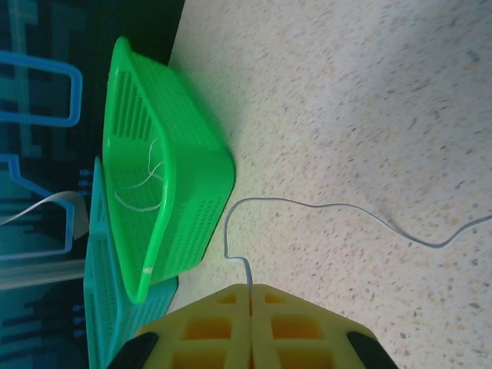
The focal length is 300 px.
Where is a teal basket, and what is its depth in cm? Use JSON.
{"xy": [106, 320], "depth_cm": 62.2}
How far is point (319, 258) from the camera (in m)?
0.250
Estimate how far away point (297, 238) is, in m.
0.272
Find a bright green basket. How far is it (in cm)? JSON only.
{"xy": [161, 242], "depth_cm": 33.9}
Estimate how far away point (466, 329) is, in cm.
16.1
